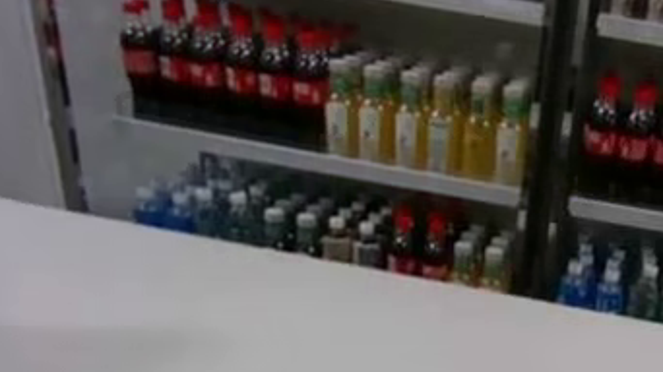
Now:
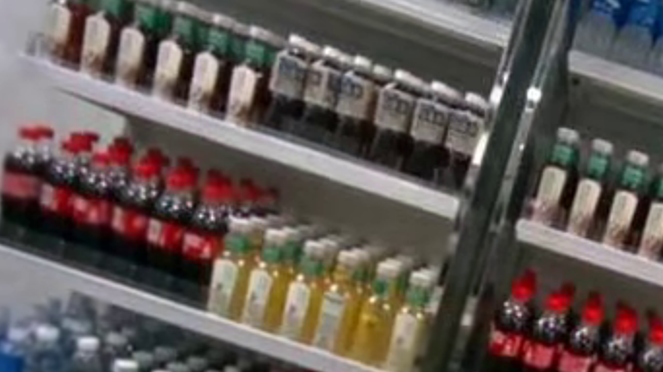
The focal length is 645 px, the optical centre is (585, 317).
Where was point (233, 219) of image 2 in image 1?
[330, 61]
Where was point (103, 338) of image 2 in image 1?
[248, 191]
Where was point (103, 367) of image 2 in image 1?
[256, 216]
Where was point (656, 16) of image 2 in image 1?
out of view
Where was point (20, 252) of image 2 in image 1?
[160, 125]
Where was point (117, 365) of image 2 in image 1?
[267, 213]
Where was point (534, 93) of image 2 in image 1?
out of view
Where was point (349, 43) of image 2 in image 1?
out of view
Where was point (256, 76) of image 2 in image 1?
out of view
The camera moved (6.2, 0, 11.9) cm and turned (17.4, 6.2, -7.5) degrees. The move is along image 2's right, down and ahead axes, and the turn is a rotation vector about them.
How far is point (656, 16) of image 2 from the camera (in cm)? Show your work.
Same point in image 1: out of view, so can't triangulate
Estimated depth ≈ 122.8 cm
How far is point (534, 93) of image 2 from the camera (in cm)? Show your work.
Same point in image 1: out of view, so can't triangulate
Estimated depth ≈ 109.2 cm
